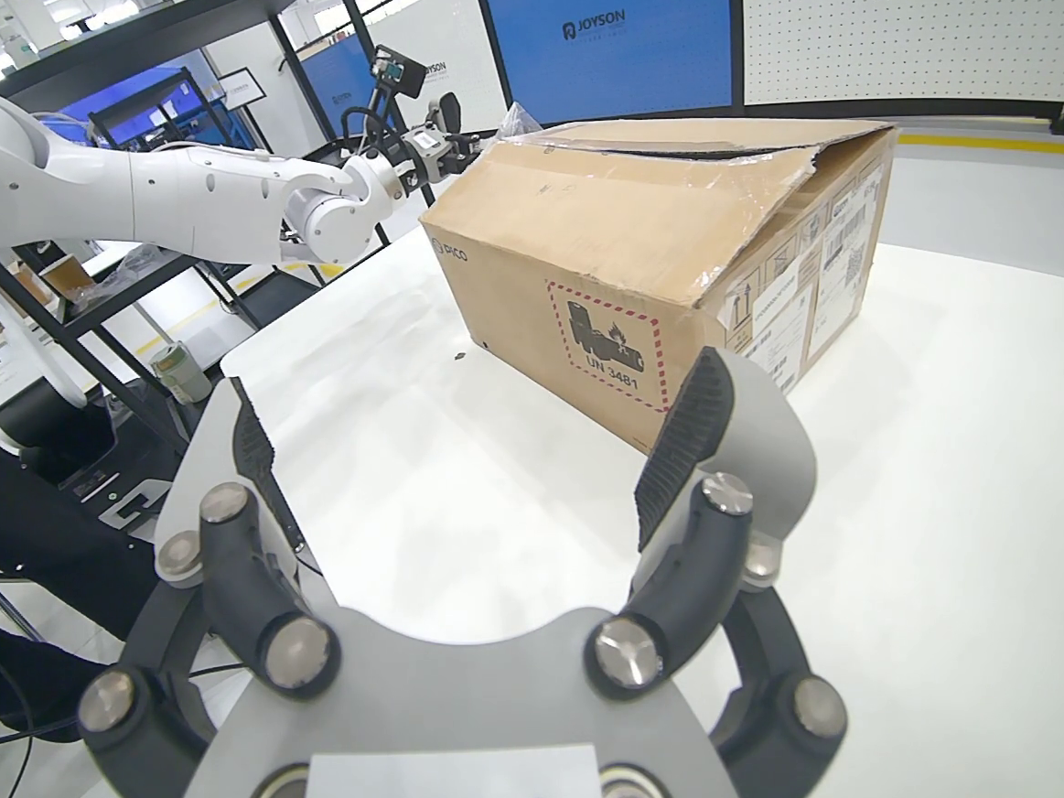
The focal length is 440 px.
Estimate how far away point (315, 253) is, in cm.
50.4
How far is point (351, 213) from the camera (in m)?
0.492
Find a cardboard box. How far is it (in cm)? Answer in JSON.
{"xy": [596, 253], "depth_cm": 27.4}
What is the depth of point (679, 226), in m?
0.247
